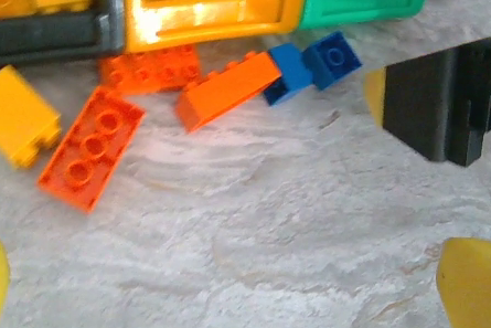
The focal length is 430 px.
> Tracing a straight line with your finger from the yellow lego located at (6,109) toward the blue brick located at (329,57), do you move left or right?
right
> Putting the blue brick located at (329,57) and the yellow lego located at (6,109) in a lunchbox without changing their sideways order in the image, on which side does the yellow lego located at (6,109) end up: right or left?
left
